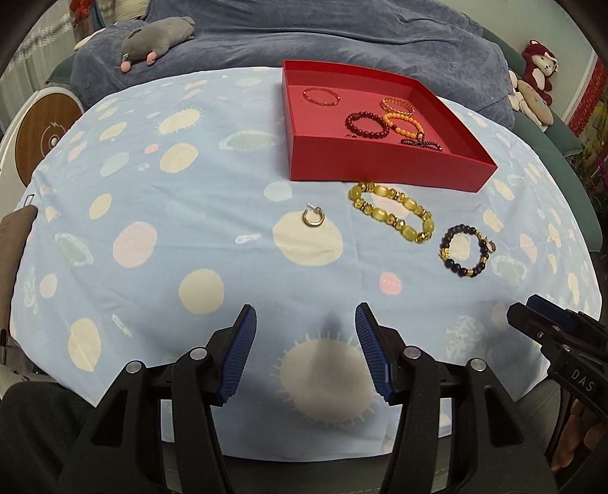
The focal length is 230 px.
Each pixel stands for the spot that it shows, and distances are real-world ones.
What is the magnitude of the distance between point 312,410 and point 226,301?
0.092 metres

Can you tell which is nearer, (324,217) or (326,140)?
(326,140)

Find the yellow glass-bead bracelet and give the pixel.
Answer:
(393,213)

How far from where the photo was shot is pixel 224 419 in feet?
0.361

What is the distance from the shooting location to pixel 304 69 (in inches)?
11.62

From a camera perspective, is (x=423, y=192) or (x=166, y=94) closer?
(x=423, y=192)

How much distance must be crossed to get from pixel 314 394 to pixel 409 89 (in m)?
0.469

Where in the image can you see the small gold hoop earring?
(314,219)

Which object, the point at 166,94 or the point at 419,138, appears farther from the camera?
the point at 166,94

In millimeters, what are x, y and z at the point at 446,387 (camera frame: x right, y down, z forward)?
(51, 50, 61)

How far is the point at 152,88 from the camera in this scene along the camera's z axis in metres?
0.325

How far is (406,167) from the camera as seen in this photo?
0.650 feet

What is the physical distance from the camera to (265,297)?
0.154 metres

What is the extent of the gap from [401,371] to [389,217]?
0.146 metres

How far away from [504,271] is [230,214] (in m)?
0.282

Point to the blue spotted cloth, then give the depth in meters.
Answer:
(182, 243), 0.167 meters

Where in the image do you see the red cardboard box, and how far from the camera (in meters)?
(384, 167), 0.199 meters

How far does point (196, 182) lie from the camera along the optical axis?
19.8cm

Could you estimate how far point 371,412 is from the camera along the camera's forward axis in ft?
0.394

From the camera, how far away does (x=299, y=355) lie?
0.137 m

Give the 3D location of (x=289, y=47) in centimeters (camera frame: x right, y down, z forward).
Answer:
(-5.5, -74.8, 64.0)
